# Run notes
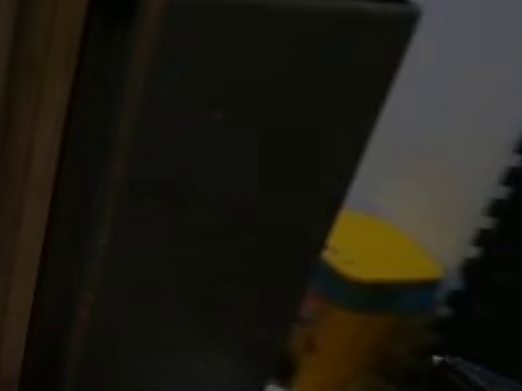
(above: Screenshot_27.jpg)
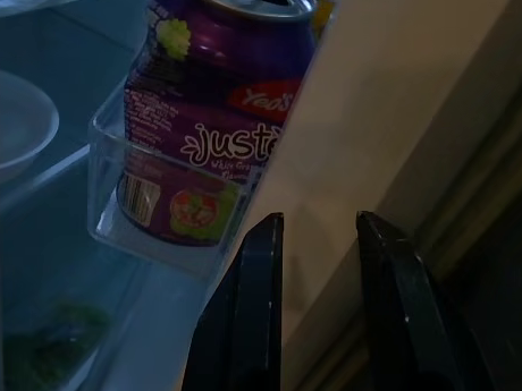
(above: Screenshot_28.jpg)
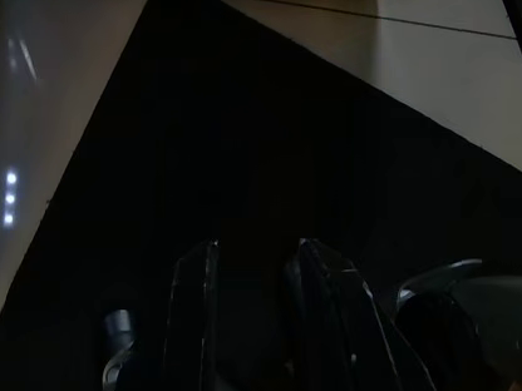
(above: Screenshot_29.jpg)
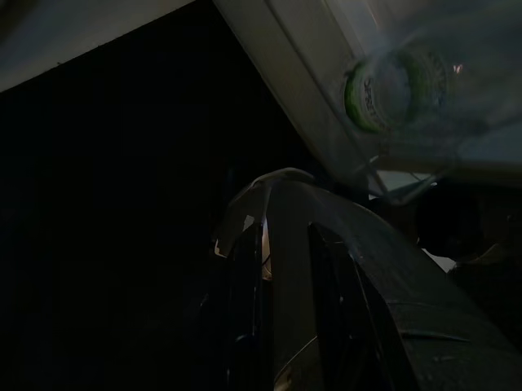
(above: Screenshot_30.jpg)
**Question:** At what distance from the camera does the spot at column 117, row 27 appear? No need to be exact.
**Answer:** Roughly 53 cm

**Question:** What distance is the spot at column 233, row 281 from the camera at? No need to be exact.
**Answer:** Roughly 8 cm

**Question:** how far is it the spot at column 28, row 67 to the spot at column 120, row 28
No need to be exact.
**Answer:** Roughly 15 cm

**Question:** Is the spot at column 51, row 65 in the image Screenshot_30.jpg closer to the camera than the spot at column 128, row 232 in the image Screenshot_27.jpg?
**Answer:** No

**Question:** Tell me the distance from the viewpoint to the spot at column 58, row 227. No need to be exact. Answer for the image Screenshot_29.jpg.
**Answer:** Roughly 59 cm

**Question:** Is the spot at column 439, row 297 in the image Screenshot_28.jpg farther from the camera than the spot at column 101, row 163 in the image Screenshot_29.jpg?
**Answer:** No

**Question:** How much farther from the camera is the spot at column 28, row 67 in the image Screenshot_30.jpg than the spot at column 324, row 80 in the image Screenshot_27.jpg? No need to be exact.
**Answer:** 41 cm

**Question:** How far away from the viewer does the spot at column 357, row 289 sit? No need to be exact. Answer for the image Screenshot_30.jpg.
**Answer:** Roughly 8 cm

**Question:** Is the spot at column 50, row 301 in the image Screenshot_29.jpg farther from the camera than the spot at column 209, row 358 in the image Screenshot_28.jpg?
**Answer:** Yes

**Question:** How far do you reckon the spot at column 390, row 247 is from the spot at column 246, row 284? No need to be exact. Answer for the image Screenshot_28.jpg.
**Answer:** Roughly 3 cm

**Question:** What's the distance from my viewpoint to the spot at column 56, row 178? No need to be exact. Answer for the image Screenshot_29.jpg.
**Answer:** Roughly 60 cm

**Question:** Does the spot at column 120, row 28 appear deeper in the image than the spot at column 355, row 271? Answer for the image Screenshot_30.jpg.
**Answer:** Yes

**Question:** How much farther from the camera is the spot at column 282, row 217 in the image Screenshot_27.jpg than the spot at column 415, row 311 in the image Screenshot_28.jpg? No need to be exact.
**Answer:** 3 cm

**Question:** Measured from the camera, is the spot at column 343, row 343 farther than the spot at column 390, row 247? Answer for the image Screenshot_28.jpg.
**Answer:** Yes

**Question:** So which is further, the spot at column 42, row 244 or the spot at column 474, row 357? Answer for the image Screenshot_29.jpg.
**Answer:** The spot at column 42, row 244

